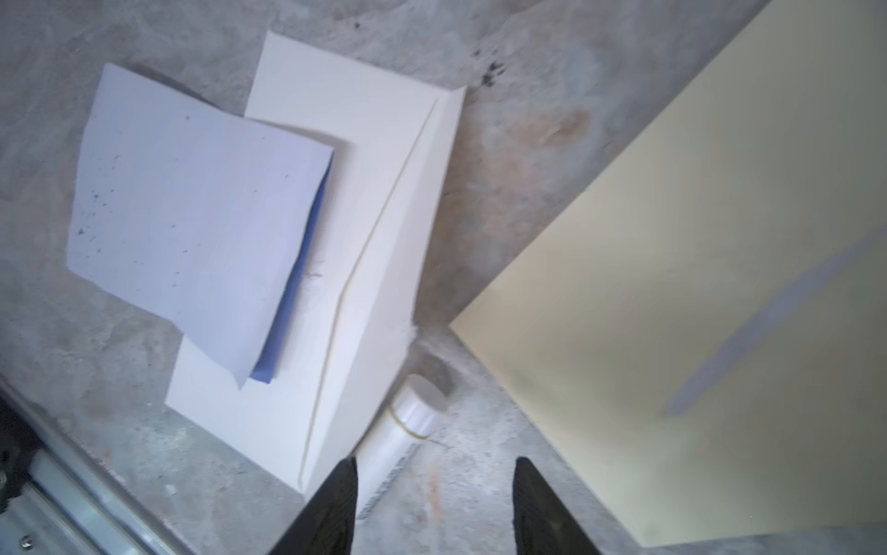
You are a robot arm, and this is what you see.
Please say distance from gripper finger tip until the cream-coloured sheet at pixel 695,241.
0.142 metres
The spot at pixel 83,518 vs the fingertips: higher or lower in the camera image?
lower
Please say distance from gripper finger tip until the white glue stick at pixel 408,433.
0.050 metres
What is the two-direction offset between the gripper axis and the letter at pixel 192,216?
left 0.138 metres, up 0.045 metres
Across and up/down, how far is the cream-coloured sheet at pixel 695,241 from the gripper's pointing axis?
right 0.116 metres, up 0.048 metres
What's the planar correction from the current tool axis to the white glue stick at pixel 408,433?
left 0.007 metres, down 0.029 metres
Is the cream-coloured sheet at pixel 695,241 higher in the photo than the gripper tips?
yes
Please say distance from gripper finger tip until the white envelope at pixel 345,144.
0.152 metres
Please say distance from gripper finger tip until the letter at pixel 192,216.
0.192 metres
